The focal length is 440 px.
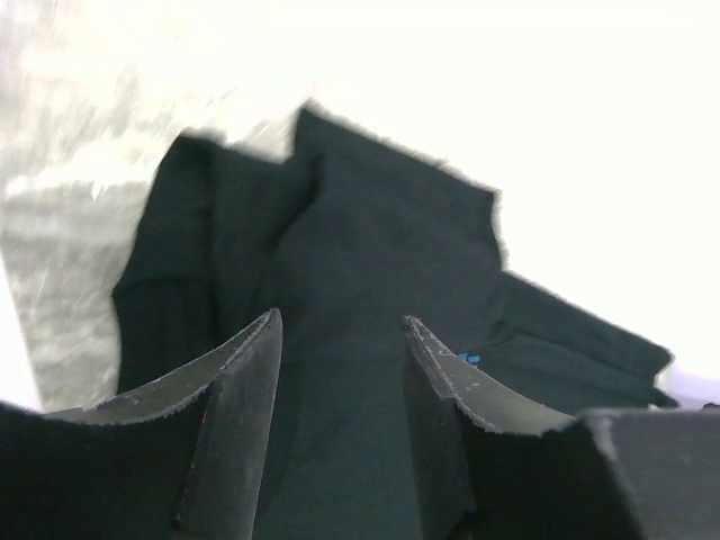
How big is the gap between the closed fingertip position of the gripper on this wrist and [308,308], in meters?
0.101

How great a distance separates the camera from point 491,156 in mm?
363

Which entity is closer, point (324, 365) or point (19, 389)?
point (19, 389)

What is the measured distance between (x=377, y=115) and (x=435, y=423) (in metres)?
0.240

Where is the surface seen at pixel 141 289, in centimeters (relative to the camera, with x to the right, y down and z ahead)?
(-9.6, 0.7, 19.4)

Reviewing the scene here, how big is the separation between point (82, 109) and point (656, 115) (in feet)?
1.547

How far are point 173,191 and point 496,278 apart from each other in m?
0.255

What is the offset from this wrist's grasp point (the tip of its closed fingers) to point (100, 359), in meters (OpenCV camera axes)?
(-0.107, 0.020, 0.042)

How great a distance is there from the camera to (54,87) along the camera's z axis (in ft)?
0.582

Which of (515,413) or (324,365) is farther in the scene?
(324,365)

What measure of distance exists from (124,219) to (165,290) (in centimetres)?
3.6

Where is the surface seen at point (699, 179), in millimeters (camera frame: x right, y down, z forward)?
(441, -121, 563)

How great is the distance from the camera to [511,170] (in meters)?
0.382

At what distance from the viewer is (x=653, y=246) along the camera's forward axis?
61.1 centimetres

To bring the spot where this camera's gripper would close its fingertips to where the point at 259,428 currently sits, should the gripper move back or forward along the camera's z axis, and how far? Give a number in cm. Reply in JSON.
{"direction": "back", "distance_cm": 3.2}

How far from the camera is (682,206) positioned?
0.672 metres

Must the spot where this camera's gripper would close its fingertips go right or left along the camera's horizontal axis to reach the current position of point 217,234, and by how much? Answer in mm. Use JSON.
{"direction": "left", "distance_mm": 62}

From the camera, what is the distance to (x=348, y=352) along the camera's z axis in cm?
27.0

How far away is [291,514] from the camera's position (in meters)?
0.253

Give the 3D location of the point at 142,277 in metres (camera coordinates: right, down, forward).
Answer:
(-0.095, 0.002, 0.193)

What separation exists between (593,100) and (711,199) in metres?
0.384

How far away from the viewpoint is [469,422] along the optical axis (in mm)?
64

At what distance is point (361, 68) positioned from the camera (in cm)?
27.5

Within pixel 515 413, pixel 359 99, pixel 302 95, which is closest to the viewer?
pixel 515 413

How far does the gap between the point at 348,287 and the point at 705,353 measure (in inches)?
28.03

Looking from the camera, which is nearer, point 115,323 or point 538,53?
point 115,323

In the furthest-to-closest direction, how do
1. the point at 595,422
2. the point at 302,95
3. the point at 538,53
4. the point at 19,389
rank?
1. the point at 538,53
2. the point at 302,95
3. the point at 19,389
4. the point at 595,422
